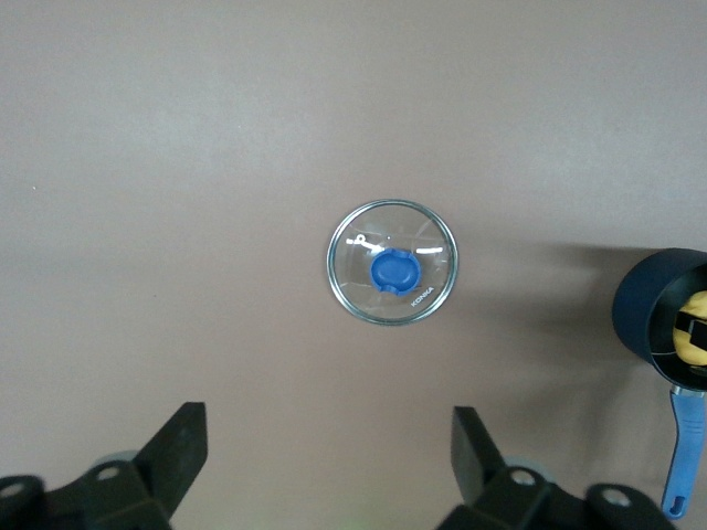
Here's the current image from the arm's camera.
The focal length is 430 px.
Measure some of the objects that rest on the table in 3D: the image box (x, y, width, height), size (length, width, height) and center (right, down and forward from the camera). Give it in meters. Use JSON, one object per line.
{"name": "glass lid", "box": [327, 200, 130, 126], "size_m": [0.170, 0.167, 0.060], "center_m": [0.052, 0.004, 0.548]}

